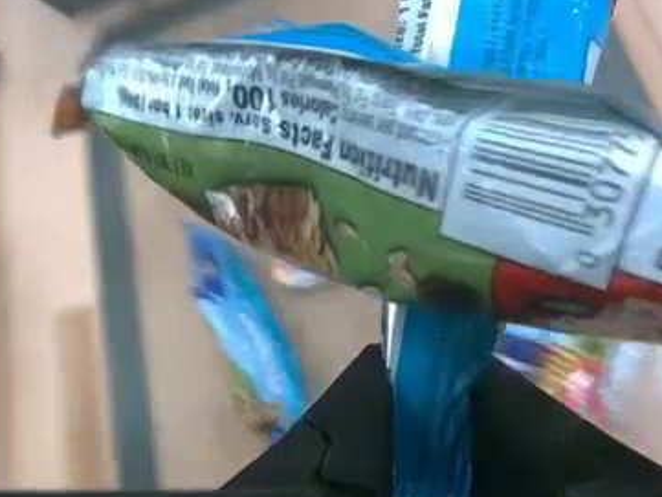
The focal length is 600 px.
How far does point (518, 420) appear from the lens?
0.07 metres

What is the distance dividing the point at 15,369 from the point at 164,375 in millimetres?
99

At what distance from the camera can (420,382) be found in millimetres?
88

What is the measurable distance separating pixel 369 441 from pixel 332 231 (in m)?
0.03

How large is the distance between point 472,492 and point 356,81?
0.06 m

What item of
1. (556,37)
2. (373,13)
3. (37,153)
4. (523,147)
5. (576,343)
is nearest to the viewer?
(523,147)

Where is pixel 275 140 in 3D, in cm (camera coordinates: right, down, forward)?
(-0.7, -1.4, 7.6)

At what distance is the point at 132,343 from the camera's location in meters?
0.32

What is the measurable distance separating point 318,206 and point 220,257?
214mm

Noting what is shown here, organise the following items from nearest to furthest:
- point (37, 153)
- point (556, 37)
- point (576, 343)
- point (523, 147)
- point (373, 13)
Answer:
point (523, 147), point (556, 37), point (576, 343), point (373, 13), point (37, 153)

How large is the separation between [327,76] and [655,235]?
4.2 centimetres

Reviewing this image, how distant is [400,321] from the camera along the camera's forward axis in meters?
0.09

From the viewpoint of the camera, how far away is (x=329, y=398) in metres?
0.08

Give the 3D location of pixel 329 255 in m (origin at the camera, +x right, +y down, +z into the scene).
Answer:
(0.000, 0.001, 0.079)

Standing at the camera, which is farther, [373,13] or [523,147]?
[373,13]

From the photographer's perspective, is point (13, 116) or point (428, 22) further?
point (13, 116)

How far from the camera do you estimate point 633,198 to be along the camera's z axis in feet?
0.20

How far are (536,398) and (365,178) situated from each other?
1.52 inches

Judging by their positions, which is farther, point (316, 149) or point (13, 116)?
point (13, 116)

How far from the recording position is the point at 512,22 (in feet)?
0.29

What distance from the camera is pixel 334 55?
0.250 feet

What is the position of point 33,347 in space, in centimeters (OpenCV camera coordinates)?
(-16.8, 5.6, 34.2)

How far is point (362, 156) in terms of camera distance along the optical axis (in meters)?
0.07
